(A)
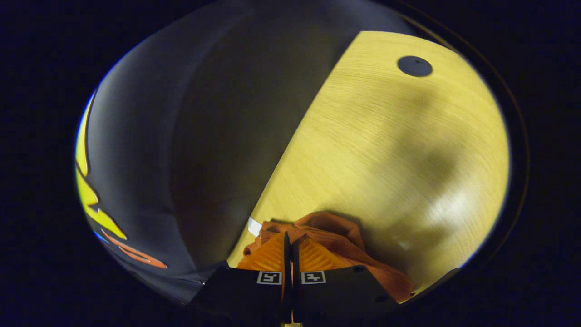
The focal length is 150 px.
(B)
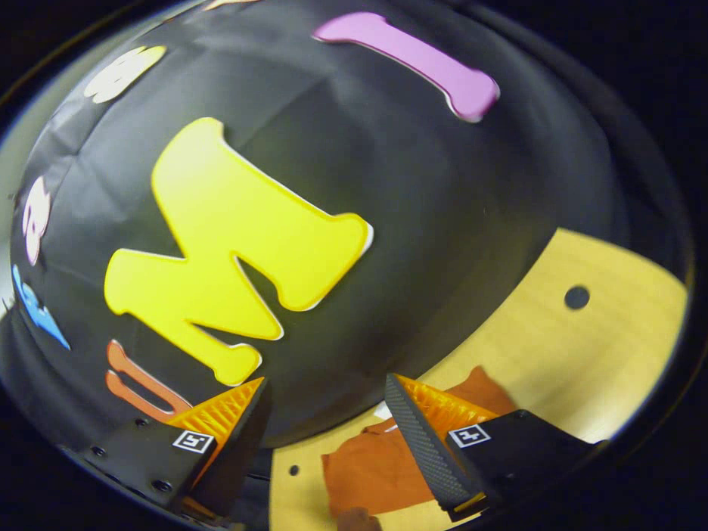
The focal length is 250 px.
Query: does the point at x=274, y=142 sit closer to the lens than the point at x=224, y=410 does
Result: nope
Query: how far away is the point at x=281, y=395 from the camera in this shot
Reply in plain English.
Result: Looks like 0.385 m.
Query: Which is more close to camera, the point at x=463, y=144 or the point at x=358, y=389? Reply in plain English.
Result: The point at x=463, y=144.
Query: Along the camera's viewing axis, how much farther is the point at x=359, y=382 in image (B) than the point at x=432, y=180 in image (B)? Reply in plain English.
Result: 0.133 m more distance.
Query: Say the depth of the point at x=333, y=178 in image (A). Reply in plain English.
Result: Close to 0.195 m.
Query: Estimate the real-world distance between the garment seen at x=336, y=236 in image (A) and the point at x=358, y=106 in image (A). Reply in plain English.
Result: 0.192 m or so.
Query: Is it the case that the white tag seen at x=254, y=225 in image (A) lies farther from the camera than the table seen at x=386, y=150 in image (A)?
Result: yep
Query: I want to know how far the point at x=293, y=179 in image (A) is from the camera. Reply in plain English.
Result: It's about 0.257 m away.
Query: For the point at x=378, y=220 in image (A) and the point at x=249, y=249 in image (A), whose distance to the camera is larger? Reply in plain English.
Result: The point at x=249, y=249 in image (A) is the more distant one.
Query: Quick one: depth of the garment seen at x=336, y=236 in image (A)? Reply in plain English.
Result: Approximately 0.133 m.
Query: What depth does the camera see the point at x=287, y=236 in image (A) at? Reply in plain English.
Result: Roughly 0.125 m from the viewpoint.
